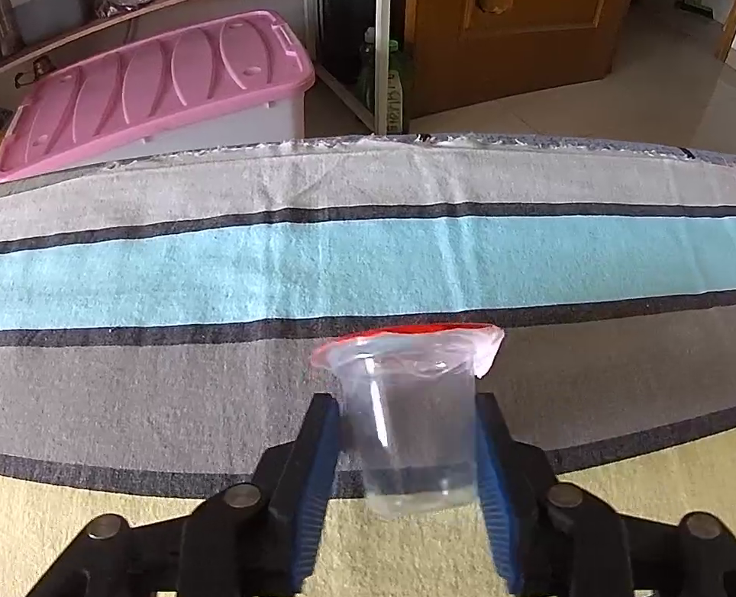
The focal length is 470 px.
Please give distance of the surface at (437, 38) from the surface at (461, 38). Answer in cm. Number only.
7.2
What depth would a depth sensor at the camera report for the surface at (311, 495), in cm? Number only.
8.3
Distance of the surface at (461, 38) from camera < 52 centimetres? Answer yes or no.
no
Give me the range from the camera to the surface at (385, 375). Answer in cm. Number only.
10.7
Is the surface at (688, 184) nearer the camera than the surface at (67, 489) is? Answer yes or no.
no
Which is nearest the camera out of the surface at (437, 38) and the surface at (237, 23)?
surface at (237, 23)
